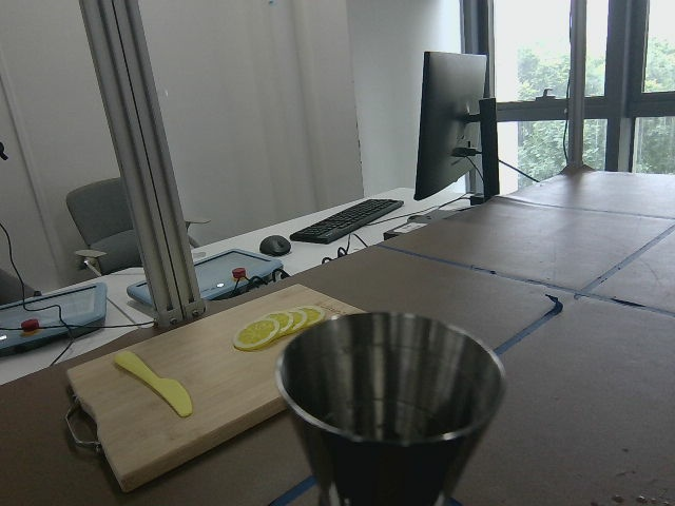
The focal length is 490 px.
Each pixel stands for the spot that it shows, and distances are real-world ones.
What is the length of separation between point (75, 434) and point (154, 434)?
0.100m

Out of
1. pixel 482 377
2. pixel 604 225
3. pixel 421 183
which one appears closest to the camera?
pixel 482 377

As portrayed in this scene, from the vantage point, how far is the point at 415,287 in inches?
28.90

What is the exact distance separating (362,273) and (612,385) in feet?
1.401

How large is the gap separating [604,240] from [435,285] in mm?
334

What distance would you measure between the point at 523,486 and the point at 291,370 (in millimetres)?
299

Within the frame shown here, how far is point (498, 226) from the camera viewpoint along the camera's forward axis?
3.221 ft

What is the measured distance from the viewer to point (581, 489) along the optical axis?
35.0 cm

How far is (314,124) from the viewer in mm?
2679

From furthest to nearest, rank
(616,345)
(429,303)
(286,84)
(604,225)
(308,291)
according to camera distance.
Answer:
1. (286,84)
2. (604,225)
3. (308,291)
4. (429,303)
5. (616,345)

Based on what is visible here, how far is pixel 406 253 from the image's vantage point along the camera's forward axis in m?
0.884

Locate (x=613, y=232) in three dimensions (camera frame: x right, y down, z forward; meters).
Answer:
(0.490, -0.042, 0.872)

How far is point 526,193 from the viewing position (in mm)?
1215

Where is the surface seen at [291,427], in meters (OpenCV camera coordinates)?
(-0.043, 0.159, 0.453)

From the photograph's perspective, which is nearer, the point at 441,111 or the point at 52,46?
the point at 441,111

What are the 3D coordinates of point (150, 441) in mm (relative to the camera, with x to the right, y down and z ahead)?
(-165, 163, 429)

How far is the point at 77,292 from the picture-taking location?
1091mm

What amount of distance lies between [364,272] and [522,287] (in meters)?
0.252

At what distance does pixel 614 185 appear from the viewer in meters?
1.202

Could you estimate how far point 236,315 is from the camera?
26.14 inches

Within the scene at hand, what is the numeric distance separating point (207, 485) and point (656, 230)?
842mm

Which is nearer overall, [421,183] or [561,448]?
[561,448]

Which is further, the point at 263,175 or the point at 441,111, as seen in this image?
the point at 263,175
